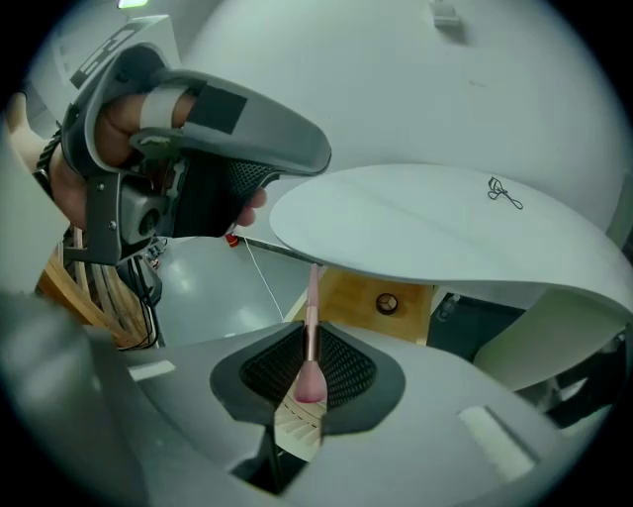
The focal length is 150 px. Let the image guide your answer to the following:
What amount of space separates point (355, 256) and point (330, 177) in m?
0.39

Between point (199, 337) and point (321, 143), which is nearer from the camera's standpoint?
point (321, 143)

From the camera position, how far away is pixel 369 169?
45.2 cm

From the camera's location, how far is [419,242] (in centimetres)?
14.7

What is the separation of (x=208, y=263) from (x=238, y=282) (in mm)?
677

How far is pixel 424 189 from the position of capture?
255 millimetres

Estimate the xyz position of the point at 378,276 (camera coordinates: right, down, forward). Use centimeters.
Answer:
(5.7, 2.3, 13.0)

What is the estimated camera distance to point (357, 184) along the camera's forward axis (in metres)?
0.34

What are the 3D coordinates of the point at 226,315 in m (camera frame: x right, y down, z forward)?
(-0.661, 0.476, 0.964)

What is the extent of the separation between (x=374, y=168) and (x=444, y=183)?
246mm

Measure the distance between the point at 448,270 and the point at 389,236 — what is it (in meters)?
0.08

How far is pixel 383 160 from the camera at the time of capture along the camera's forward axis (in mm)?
521

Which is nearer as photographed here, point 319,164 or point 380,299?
point 319,164

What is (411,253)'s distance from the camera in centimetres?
13.7

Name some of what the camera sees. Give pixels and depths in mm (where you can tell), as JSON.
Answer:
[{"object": "white table", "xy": [446, 237], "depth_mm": 142}, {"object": "pink makeup brush", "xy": [311, 333]}, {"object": "open wooden drawer", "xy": [356, 296], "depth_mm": 353}]

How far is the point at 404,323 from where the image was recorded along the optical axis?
0.28m

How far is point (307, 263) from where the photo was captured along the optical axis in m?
1.17

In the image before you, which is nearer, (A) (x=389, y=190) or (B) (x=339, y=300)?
(A) (x=389, y=190)
